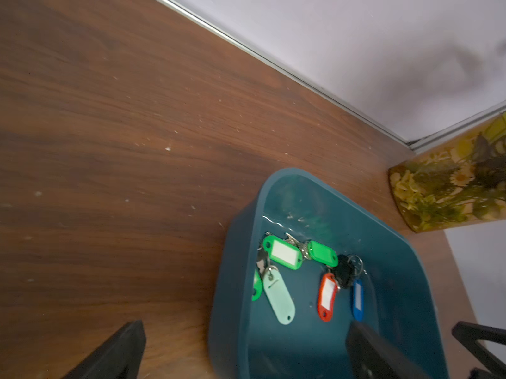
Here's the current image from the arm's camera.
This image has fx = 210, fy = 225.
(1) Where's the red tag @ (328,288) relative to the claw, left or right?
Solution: Right.
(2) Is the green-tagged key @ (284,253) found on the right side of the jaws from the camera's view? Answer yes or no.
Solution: Yes.
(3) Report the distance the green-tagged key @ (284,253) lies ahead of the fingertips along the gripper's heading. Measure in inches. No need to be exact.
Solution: About 4 inches.
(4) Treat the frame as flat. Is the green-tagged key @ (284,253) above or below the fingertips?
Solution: Above.
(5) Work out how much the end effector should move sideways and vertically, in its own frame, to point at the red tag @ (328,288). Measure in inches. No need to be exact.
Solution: 4 inches right, then 4 inches down.
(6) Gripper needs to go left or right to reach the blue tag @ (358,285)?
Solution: Right.
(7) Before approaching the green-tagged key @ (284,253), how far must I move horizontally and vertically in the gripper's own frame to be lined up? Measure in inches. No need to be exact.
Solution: 2 inches right, then 2 inches down.
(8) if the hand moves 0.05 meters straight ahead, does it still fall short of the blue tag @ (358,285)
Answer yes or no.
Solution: Yes.
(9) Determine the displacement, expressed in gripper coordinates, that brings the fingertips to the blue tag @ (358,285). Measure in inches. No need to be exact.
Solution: 6 inches right, then 5 inches down, then 5 inches forward.
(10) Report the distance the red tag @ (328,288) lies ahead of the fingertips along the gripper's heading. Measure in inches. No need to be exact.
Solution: About 4 inches.
